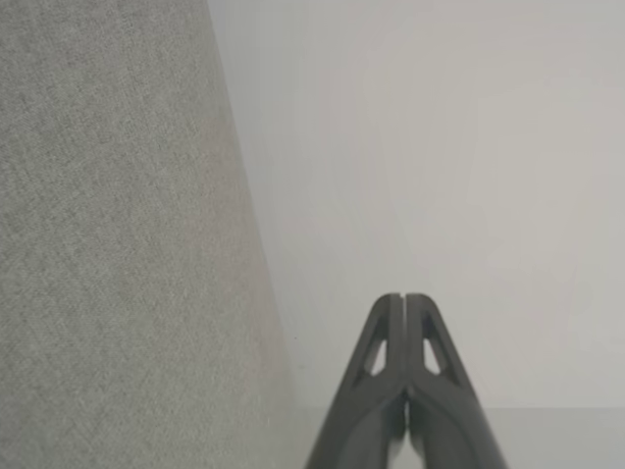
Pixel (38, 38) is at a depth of 19.9 centimetres.
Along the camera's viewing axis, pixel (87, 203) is 22.3 centimetres out.
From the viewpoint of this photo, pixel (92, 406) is 22.4 centimetres away.
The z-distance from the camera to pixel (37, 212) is 19.7 centimetres.
